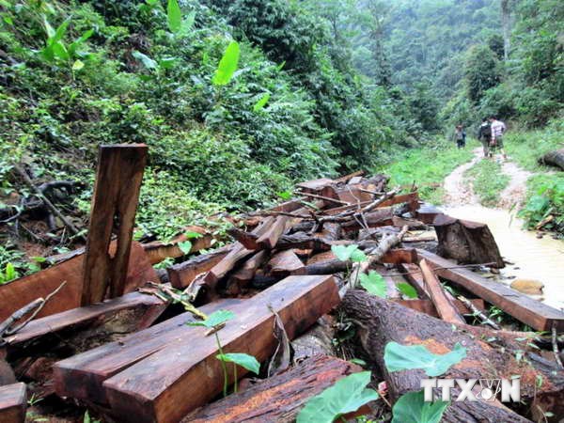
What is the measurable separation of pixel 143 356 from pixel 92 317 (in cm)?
46

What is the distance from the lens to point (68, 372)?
1173mm

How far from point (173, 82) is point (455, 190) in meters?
7.89

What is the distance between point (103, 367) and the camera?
115cm

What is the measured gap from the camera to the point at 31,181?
10.8ft

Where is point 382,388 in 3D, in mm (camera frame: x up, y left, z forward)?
(-776, -438, 1380)

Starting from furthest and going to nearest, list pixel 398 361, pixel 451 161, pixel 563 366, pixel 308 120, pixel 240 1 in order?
pixel 451 161 > pixel 240 1 > pixel 308 120 > pixel 563 366 > pixel 398 361

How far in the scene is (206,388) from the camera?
3.67 ft

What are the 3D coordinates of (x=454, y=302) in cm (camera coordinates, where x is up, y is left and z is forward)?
(-66, -125, 228)

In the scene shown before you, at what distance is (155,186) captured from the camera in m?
4.11

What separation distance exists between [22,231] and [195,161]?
2.41 m

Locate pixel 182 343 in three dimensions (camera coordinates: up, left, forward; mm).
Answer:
(-538, 404, 1284)

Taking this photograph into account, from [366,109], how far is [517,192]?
9567mm

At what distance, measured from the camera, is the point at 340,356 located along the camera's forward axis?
1636mm

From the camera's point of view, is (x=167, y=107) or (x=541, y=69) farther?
(x=541, y=69)

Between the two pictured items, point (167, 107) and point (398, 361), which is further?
point (167, 107)

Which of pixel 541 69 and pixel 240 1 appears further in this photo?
pixel 541 69

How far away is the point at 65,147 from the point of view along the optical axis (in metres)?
4.18

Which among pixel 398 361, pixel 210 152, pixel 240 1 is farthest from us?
pixel 240 1

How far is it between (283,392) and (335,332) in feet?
2.50

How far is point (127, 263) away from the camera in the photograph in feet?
5.45

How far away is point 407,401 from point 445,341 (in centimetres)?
63

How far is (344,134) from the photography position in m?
12.3
